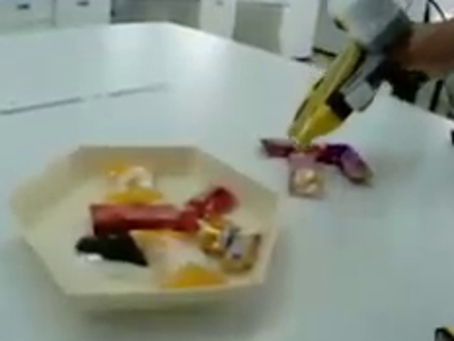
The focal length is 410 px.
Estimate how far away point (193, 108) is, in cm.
61.8
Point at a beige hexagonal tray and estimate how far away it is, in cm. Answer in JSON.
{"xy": [51, 201], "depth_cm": 33.3}
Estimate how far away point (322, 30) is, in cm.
476.6
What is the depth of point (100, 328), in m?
0.237
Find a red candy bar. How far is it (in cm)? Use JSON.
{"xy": [113, 219], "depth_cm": 31.0}
